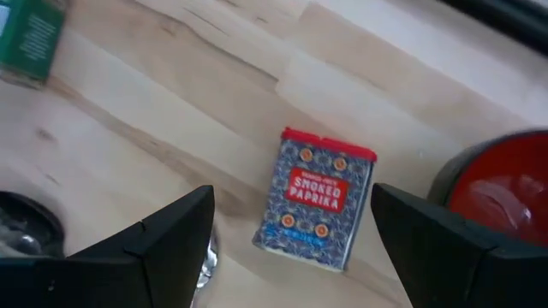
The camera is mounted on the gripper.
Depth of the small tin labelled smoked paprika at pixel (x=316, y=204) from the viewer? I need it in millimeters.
The photo places the small tin labelled smoked paprika at pixel (x=316, y=204) at a depth of 180 mm.
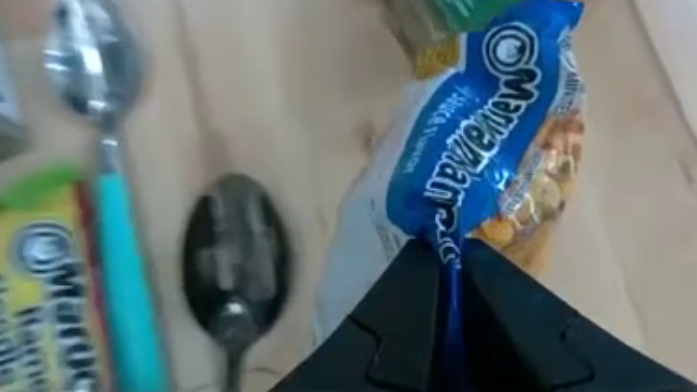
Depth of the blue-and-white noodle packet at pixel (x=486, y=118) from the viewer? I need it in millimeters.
The photo places the blue-and-white noodle packet at pixel (x=486, y=118) at a depth of 110 mm.
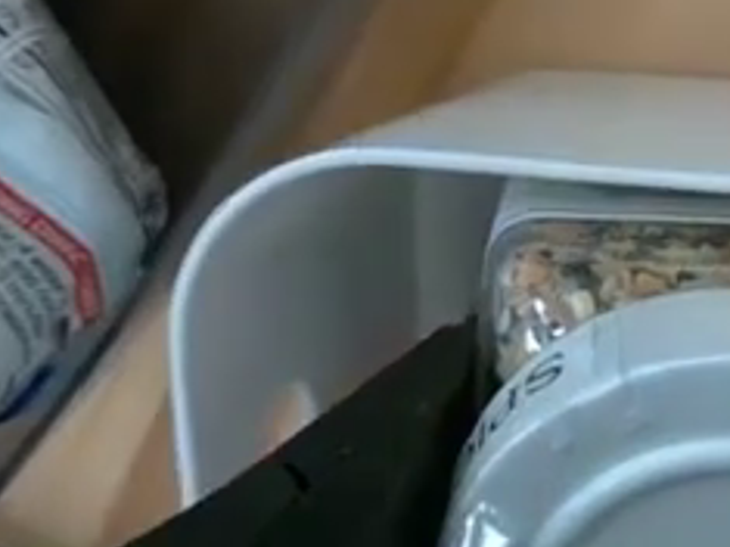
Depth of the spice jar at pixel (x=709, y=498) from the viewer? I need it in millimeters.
The photo places the spice jar at pixel (x=709, y=498) at a depth of 70 mm.
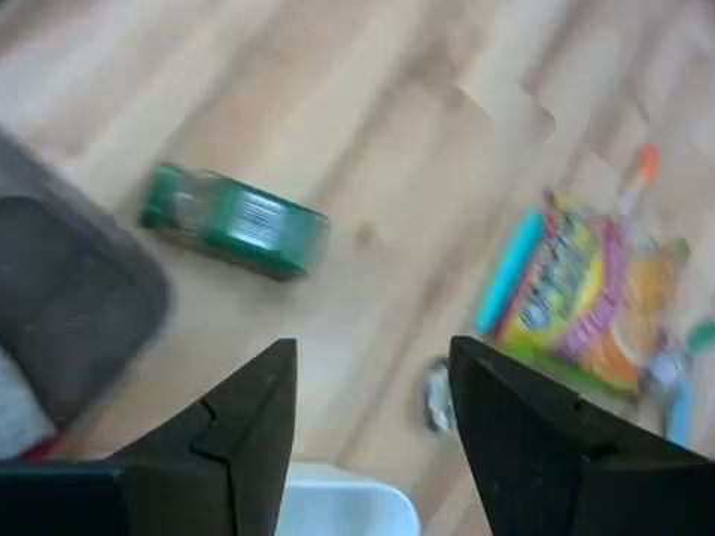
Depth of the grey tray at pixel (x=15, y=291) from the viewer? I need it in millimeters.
The photo places the grey tray at pixel (x=15, y=291) at a depth of 267 mm.
